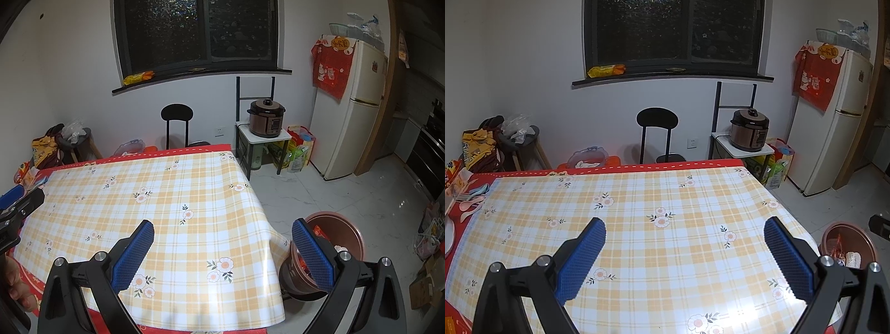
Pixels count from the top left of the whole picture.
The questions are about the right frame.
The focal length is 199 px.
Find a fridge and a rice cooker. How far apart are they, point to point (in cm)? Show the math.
Fridge: pixel (837, 118), depth ≈ 117.6 cm
Rice cooker: pixel (749, 130), depth ≈ 129.4 cm
Difference across the image ≈ 73.9 cm
Depth difference = 129.4 - 117.6 = 11.8 cm
Straight-line distance = √(difference across the image² + depth difference²) = √(73.9² + 11.8²) = 74.8 cm
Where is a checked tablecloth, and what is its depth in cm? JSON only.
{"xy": [672, 247], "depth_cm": 43.5}
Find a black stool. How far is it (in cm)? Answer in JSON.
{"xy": [657, 118], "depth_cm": 110.6}
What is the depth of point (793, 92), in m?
1.670
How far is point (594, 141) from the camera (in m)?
1.373
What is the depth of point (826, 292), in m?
0.046
